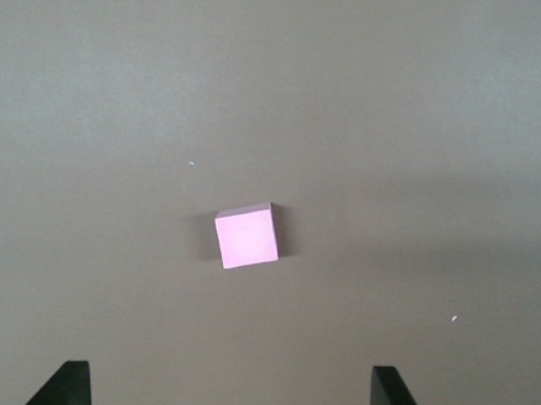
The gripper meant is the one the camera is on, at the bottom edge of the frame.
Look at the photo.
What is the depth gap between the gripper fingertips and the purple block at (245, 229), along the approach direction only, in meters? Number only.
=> 0.382
